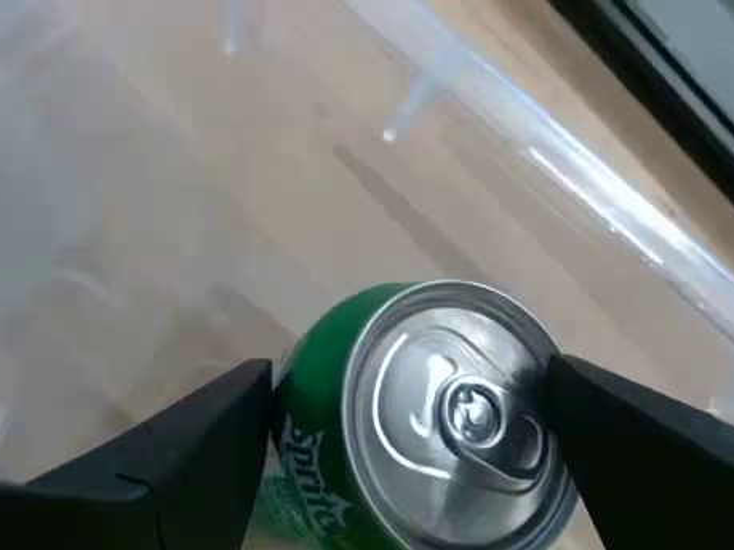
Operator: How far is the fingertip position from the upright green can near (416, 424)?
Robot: 1.7 centimeters
